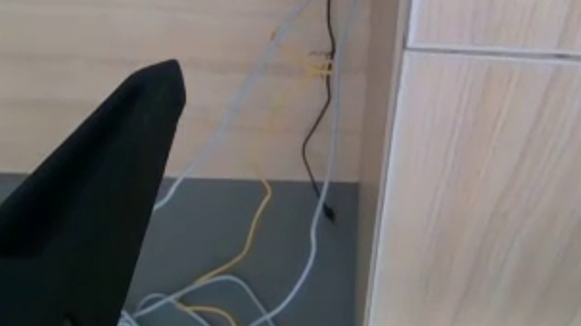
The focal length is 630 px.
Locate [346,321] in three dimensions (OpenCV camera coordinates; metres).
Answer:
(0.094, 0.258, 1.039)

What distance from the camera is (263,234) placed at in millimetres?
1122

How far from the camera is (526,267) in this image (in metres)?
0.529

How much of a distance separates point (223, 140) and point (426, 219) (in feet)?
2.164

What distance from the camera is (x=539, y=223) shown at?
18.97 inches

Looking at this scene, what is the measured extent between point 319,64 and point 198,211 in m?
0.381

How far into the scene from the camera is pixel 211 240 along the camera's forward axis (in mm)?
1126

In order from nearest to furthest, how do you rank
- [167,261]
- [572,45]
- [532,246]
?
[572,45] → [532,246] → [167,261]

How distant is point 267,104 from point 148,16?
0.757ft

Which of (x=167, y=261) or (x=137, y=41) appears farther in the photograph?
(x=167, y=261)

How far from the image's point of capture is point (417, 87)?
38.2 cm

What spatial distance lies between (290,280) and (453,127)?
2.342 feet

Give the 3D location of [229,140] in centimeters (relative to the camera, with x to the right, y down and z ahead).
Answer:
(-10.1, -3.7, 110.2)

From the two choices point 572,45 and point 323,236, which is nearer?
point 572,45

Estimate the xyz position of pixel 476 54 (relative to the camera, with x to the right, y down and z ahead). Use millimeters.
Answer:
(110, -63, 356)

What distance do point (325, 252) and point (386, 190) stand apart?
0.644 metres

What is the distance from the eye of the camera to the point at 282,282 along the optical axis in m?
1.079

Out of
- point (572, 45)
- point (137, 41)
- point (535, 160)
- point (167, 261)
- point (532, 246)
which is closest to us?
point (572, 45)

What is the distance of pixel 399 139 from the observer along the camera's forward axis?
0.421 m

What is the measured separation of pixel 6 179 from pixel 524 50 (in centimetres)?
109.2

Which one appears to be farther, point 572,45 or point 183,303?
point 183,303

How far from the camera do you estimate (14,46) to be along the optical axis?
0.973 meters

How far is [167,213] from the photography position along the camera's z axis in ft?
3.838
